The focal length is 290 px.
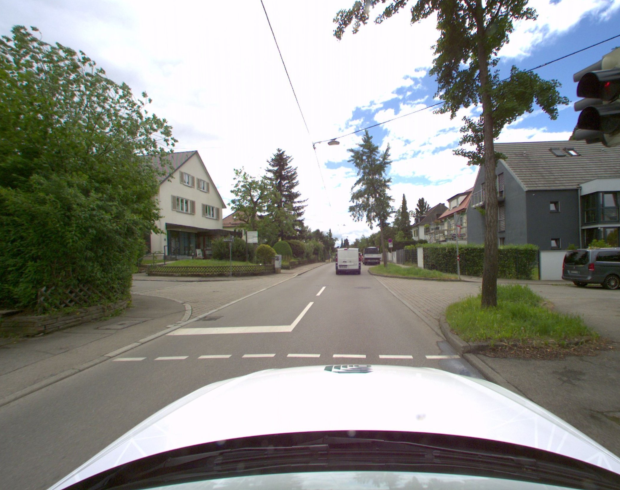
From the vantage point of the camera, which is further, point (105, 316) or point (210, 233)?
point (210, 233)

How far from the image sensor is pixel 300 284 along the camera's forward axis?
15019 mm

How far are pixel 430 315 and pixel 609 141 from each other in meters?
4.93

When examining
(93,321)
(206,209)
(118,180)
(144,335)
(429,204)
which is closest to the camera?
(144,335)

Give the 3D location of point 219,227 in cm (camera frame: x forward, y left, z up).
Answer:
(3621, 1049, 202)

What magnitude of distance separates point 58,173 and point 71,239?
1808 mm

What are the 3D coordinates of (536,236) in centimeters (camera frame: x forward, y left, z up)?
(1964, -1703, 61)

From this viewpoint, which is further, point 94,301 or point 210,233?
point 210,233

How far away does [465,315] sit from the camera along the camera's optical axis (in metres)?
4.99

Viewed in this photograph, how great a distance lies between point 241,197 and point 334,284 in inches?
975

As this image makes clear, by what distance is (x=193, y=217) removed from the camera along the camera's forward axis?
3164 cm

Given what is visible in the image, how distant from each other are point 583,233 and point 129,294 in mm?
27503

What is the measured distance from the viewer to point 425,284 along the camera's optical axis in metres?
13.1

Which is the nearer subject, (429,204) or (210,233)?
(210,233)

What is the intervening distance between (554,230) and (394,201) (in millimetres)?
12121

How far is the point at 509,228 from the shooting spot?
72.8 ft

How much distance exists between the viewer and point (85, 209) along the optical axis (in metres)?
6.74

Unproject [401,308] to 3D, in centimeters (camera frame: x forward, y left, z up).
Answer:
(772, -258, -174)

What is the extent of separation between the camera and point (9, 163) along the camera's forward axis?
20.6 feet

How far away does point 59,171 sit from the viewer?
7227 mm

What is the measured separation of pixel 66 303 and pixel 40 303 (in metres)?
0.42

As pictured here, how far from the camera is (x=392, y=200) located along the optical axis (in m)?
22.2

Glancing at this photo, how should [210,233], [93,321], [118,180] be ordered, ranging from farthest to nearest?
[210,233] > [118,180] > [93,321]
